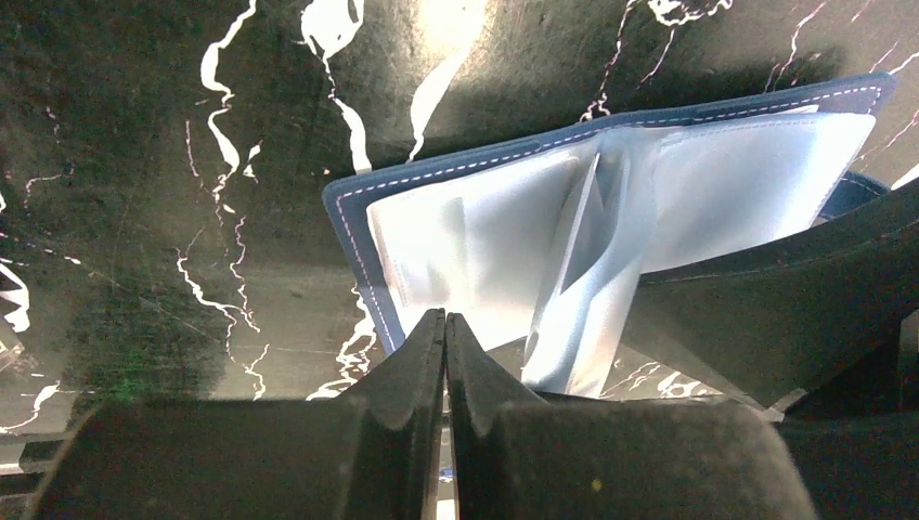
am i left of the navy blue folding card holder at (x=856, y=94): yes
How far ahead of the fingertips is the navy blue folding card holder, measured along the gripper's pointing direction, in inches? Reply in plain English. I'd say 1.8 in.
